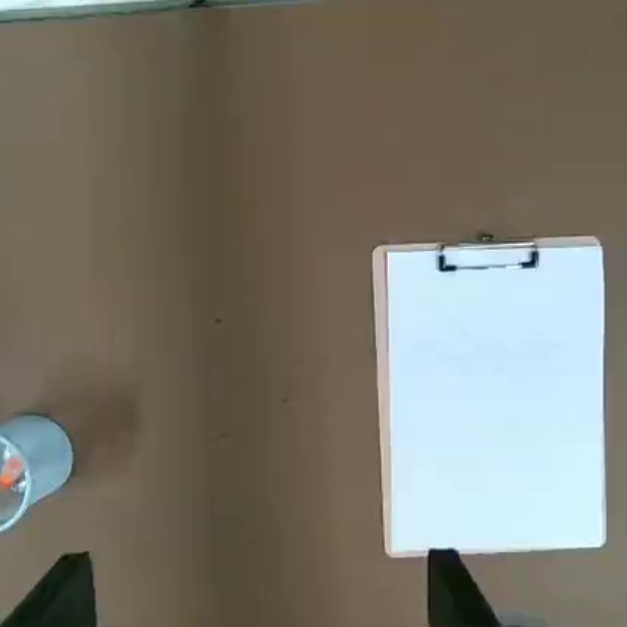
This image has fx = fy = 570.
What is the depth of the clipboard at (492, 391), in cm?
57.2
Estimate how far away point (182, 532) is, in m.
0.572
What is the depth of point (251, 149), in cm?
55.6
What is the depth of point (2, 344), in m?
0.565
